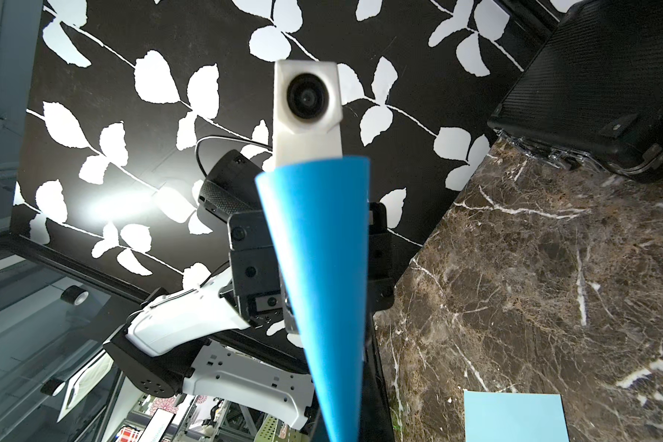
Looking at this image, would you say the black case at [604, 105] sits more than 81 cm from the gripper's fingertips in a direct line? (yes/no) No
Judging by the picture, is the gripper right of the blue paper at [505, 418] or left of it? Left
